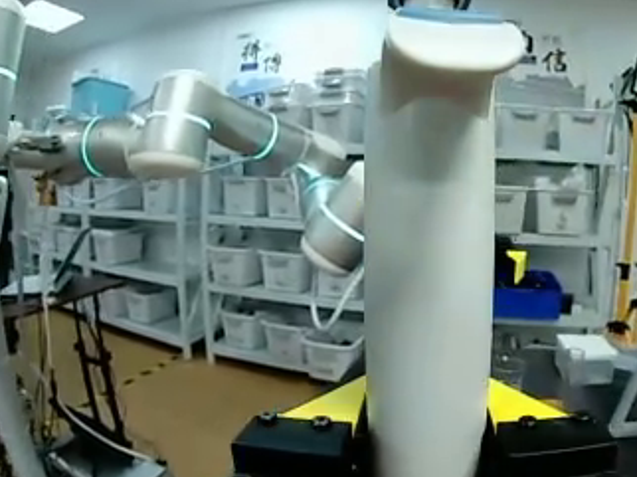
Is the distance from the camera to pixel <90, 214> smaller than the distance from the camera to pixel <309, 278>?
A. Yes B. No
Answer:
B. No
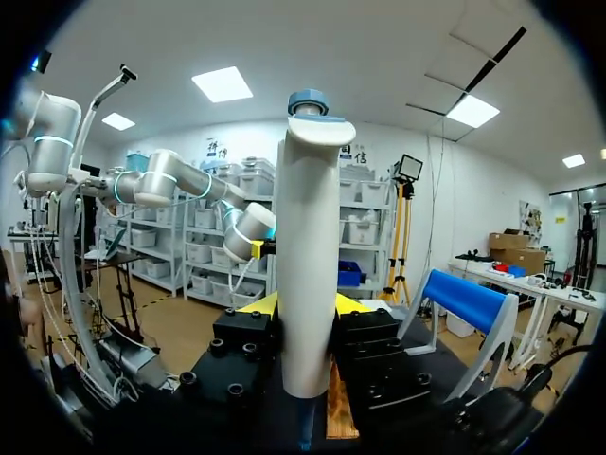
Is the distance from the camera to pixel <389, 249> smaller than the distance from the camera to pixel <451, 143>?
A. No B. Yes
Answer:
B. Yes
